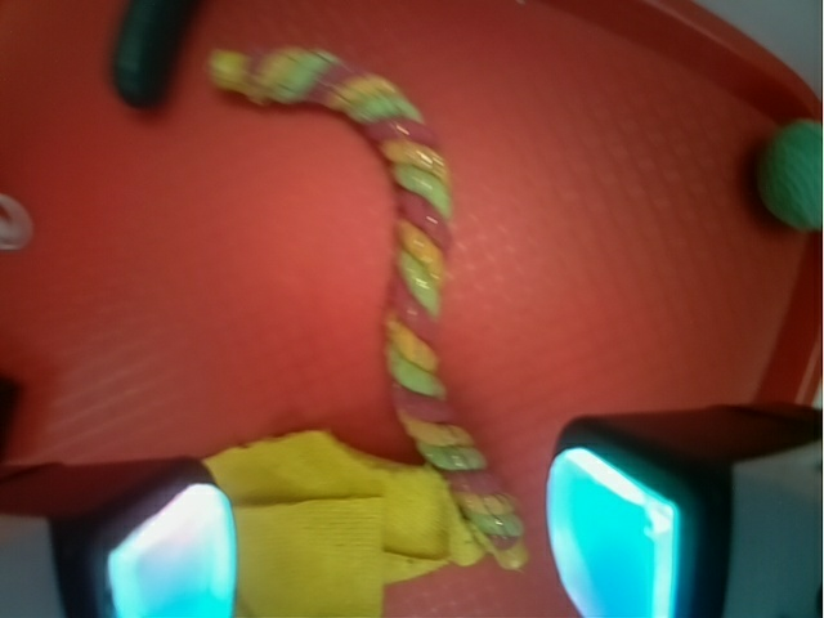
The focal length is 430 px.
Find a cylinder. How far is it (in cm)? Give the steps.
Pixel: (148, 53)
Edge pixels: (118, 37), (175, 57)
Span in the image = √((175 − 118)² + (57 − 37)²) = 60 px
Actual span ≈ 2.0 cm
Distance from the camera = focal length × actual span ÷ span in the image = 430 × 2.0 ÷ 60 = 14.3 cm
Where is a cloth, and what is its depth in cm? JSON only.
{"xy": [316, 522], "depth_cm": 15.2}
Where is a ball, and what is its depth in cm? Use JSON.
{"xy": [792, 174], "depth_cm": 13.8}
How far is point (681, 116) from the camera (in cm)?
15.5
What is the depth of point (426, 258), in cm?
14.2
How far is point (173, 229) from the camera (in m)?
0.158
